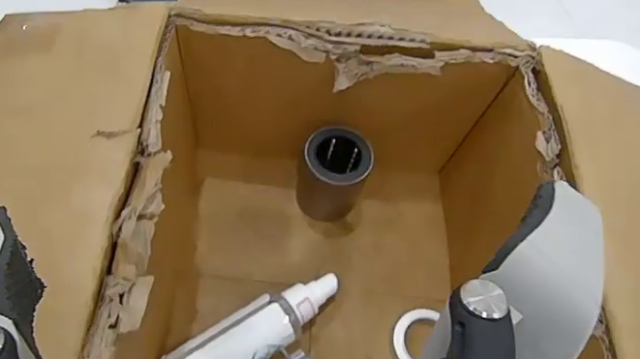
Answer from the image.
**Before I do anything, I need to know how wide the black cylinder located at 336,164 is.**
That'd be about 4.9 centimeters.

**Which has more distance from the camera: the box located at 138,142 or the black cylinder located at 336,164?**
The black cylinder, by depth.

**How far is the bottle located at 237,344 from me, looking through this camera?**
30.9 centimeters.

